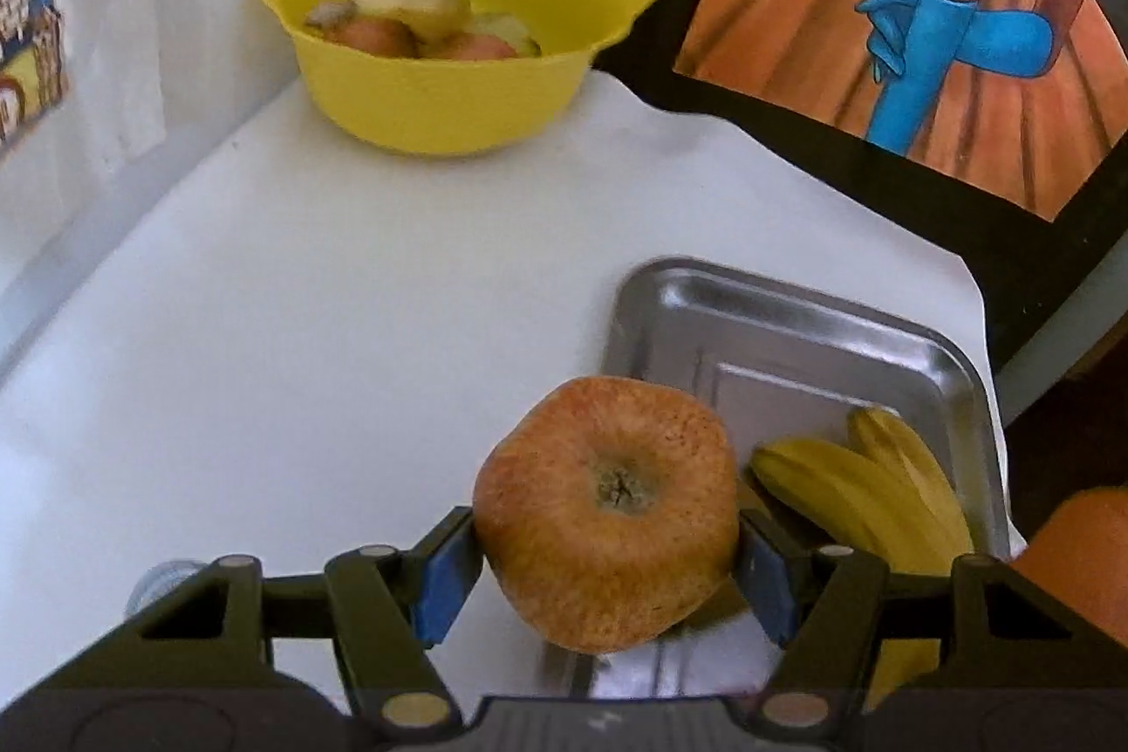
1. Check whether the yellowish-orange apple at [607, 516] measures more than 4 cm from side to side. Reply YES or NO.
YES
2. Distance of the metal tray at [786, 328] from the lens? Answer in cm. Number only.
33.1
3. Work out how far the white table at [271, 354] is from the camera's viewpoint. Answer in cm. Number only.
25.0
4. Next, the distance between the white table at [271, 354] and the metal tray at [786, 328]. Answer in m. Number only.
0.251
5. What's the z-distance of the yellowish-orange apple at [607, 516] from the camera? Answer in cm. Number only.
12.5
